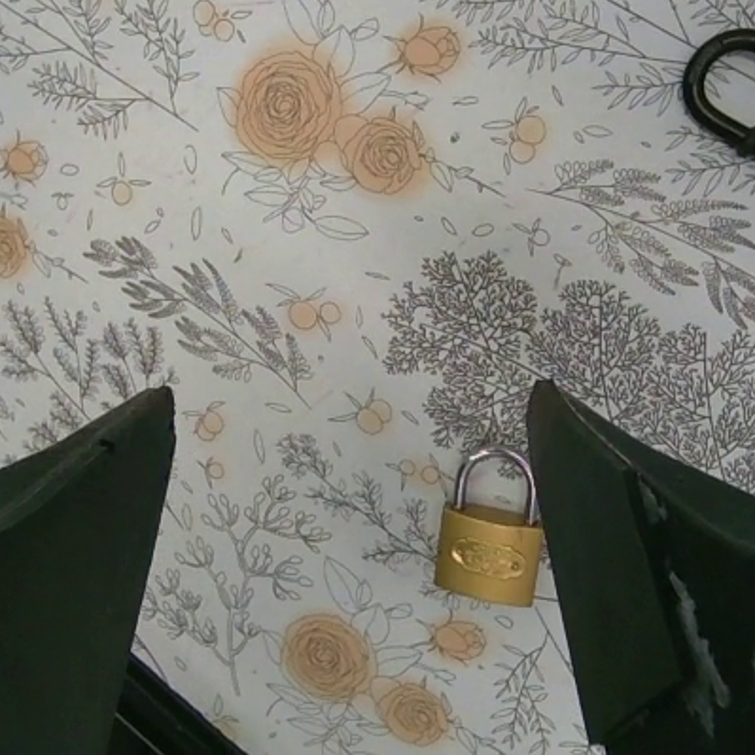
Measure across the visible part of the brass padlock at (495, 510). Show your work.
Physical span ≈ 5.5 cm
Edges: (481, 599), (506, 450)
Span in the image = √((506 − 481)² + (599 − 450)²) = 151 px
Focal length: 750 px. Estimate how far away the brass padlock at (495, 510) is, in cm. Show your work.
Depth = focal length × physical span ÷ span in the image = 750 × 5.5 ÷ 151 = 27.3 cm
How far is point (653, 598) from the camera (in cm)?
8.8
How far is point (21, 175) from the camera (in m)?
0.31
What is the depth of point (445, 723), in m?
0.29
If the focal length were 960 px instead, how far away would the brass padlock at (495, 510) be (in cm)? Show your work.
Depth = focal length × physical span ÷ span in the image = 960 × 5.5 ÷ 151 = 35.0 cm
